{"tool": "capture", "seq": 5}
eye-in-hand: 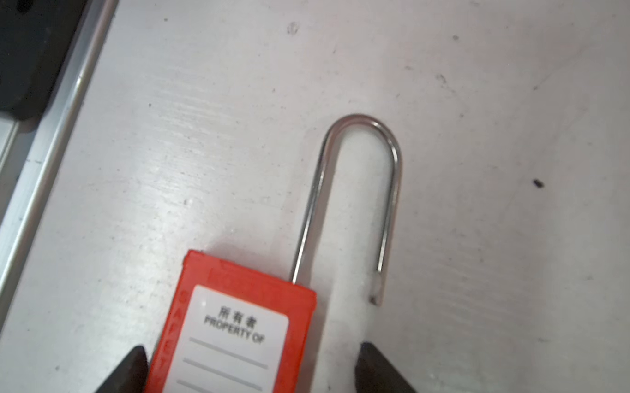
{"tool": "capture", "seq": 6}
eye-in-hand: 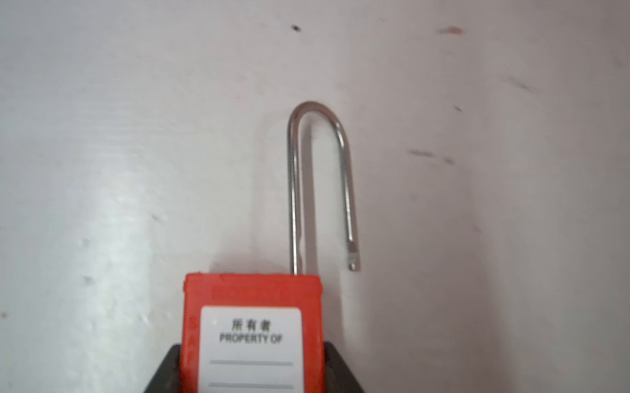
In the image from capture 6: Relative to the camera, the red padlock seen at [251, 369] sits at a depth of 3in.
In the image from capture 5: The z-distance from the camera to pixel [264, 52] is 5in.
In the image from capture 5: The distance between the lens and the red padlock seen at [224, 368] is 3in.
